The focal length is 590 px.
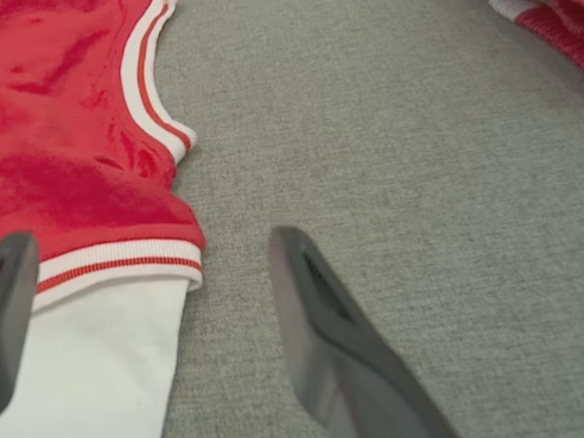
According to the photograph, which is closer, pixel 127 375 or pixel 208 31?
pixel 127 375

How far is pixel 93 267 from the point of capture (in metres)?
0.18

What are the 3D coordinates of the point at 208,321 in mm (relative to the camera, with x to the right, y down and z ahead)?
(-25, 31, 180)

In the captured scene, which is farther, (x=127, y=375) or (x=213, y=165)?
(x=213, y=165)

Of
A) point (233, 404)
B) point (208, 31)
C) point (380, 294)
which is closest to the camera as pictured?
point (233, 404)

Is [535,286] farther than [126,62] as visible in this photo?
No

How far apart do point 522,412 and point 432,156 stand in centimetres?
9.3

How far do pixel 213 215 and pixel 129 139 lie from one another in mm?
50

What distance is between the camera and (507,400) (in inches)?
6.60

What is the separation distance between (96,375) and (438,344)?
9.5 centimetres

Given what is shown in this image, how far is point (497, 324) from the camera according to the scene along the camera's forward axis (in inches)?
7.15

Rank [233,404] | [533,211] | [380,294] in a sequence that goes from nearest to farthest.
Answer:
1. [233,404]
2. [380,294]
3. [533,211]

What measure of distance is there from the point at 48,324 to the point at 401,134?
0.14m

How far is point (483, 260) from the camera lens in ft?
0.64

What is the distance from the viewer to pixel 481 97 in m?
0.25

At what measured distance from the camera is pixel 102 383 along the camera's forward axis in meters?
0.16

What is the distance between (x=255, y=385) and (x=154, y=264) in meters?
0.05

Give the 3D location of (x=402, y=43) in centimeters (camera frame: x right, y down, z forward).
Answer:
(4.7, -7.8, 27.9)

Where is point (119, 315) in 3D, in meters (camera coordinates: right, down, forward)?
(-0.051, 0.030, 0.173)

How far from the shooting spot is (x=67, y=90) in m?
0.26

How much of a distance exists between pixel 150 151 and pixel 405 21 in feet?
0.47

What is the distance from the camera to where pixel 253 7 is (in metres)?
0.32

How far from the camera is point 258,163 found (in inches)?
8.88
